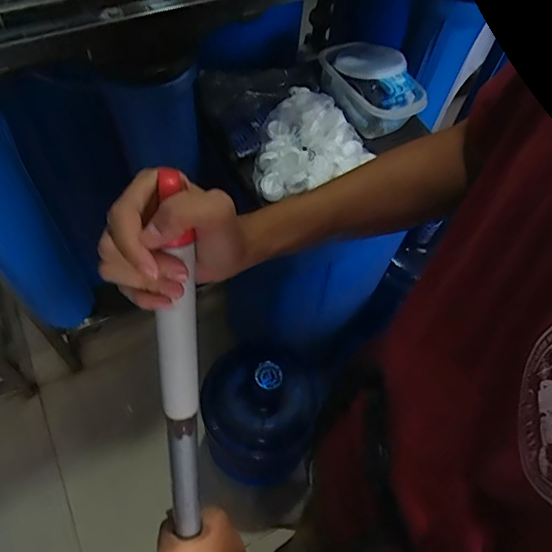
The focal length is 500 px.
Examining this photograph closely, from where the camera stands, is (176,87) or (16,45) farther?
(176,87)

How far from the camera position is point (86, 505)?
1.271 metres

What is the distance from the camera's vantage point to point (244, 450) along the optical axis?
98.3 cm

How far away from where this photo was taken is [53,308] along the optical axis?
852mm

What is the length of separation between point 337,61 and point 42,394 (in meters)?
1.130

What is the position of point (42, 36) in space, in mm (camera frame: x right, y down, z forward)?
(-241, -248, 515)

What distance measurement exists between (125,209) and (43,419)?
122.0 centimetres

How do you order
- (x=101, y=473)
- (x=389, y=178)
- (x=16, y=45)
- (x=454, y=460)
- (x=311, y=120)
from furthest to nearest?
(x=101, y=473) → (x=311, y=120) → (x=16, y=45) → (x=389, y=178) → (x=454, y=460)

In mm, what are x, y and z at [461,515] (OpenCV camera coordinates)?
(113, 146, 304)

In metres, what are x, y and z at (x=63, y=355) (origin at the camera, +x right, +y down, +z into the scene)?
(-0.573, 0.214, 1.346)

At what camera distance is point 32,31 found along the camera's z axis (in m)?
0.524

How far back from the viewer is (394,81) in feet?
2.415

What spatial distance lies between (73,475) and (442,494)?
1203mm

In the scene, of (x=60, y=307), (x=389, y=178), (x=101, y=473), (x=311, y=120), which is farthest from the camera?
(x=101, y=473)

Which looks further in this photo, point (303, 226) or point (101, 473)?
point (101, 473)

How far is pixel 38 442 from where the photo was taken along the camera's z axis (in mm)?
1295

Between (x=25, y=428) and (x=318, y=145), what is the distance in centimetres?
108.8

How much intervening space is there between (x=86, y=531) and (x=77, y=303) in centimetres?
70.7

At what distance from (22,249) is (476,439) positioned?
2.238 feet

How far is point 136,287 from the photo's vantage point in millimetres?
325

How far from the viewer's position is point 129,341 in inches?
55.98

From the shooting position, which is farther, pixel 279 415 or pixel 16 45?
pixel 279 415

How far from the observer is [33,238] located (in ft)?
2.428
